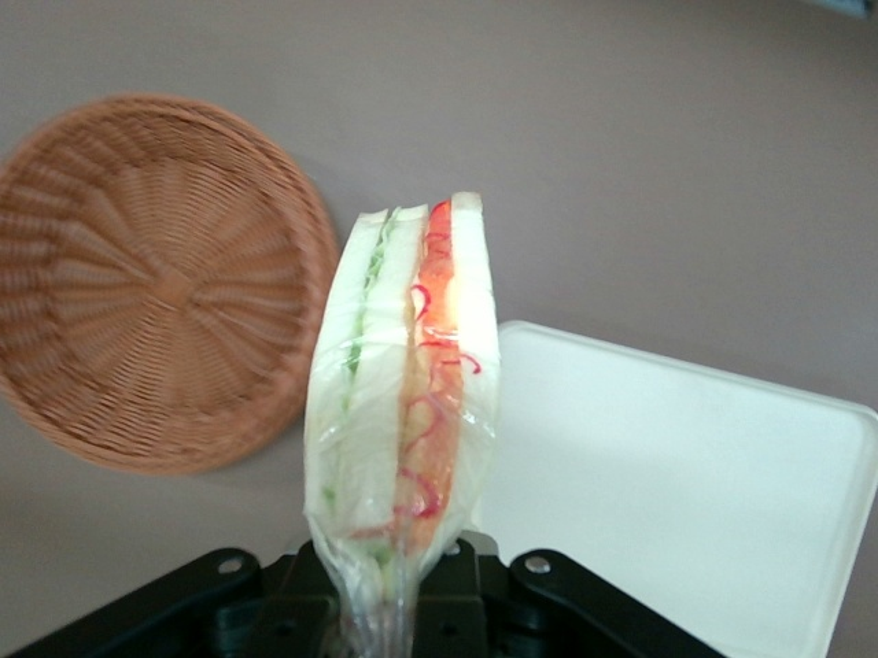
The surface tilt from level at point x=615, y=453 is 0 degrees.
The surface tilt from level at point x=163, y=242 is 4 degrees.
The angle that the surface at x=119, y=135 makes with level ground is 56 degrees.
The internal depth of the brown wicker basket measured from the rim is 4.3 cm.
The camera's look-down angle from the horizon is 87 degrees.
